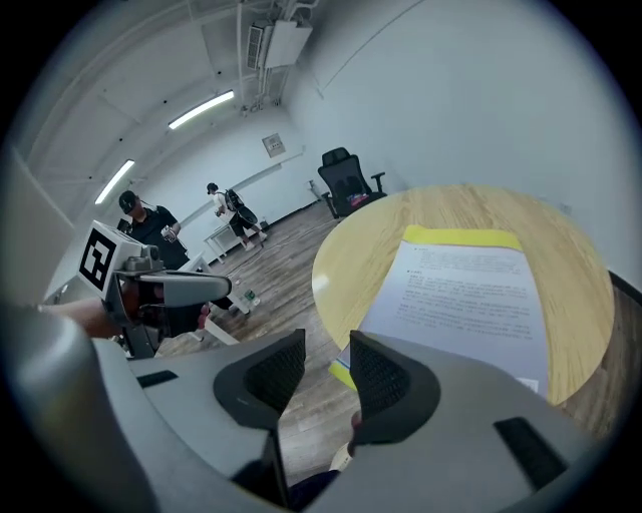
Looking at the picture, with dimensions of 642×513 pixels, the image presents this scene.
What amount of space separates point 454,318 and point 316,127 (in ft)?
12.08

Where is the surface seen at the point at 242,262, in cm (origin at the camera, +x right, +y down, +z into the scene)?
(-162.4, 5.6, 281.0)

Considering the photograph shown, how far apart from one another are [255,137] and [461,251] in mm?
4608

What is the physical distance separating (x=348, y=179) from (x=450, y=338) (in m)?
1.92

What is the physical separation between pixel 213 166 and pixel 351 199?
12.134 ft

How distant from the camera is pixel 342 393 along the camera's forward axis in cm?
63.9

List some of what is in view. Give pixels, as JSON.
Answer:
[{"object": "book", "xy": [467, 292]}]

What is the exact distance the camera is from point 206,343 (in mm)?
1348

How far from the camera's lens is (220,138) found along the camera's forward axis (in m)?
2.70

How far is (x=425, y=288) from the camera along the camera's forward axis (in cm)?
15.5

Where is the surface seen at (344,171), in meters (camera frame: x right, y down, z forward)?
(0.257, -1.075, 1.696)

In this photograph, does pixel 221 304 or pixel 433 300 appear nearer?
pixel 433 300

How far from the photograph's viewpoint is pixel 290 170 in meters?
3.72

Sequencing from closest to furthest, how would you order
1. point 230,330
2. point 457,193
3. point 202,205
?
point 457,193 → point 230,330 → point 202,205

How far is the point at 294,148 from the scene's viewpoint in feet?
11.43

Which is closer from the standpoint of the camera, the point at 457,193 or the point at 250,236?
the point at 457,193

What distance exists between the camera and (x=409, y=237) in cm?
23.3

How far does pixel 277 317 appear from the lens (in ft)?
4.25
